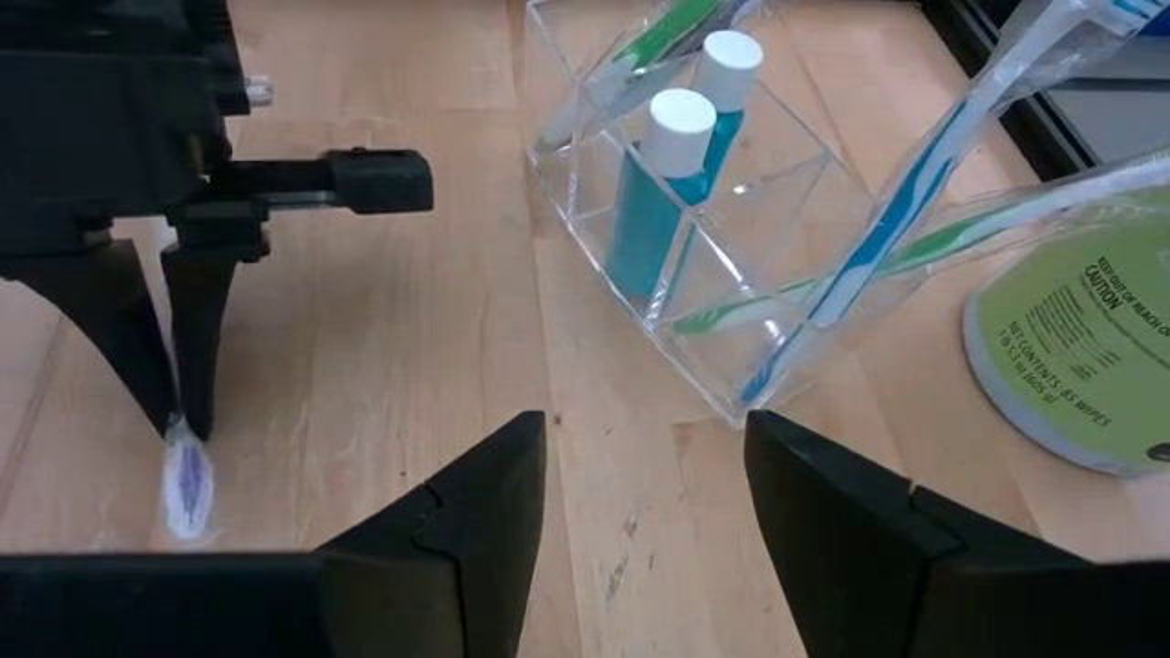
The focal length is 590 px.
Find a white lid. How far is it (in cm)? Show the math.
Position in the image: (680, 125)
Edge pixels: (668, 176), (687, 90)
Span in pixels = √((687 − 668)² + (176 − 90)²) = 88 px
Actual span ≈ 2.9 cm
Depth = focal length × actual span ÷ span in pixels = 590 × 2.9 ÷ 88 = 19.4 cm
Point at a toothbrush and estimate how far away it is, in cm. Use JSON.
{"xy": [1013, 66], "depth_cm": 13.5}
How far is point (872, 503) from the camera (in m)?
0.069
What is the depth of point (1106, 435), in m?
0.224
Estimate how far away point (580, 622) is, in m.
0.198
